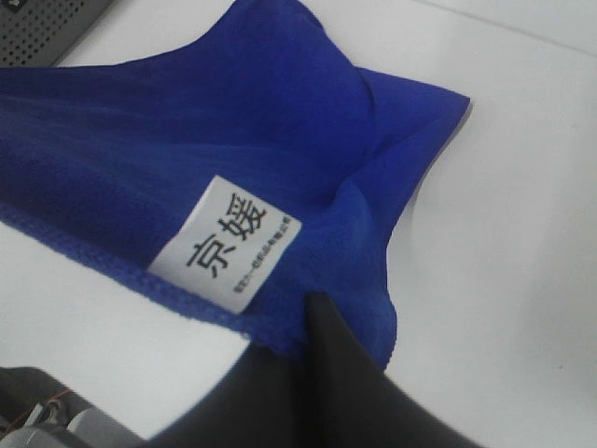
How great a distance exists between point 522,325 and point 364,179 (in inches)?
7.73

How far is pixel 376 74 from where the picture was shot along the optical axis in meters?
0.503

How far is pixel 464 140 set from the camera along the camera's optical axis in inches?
18.68

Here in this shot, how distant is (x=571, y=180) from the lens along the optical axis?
0.447 meters

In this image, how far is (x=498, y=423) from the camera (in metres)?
0.416

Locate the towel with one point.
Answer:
(234, 121)

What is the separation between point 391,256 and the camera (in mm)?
463

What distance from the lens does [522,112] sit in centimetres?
46.9

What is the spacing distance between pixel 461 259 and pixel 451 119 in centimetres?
14.1

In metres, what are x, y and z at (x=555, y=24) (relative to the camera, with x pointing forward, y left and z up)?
(0.480, -0.261, 0.186)

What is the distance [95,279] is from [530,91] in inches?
19.57

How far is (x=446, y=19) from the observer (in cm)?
50.4

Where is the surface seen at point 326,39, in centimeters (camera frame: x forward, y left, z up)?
(51.6, -3.1, 18.5)

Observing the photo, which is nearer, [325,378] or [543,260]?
[325,378]

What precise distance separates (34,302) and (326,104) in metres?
0.389

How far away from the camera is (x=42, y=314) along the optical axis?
0.520 metres

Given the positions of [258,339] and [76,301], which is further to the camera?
[76,301]
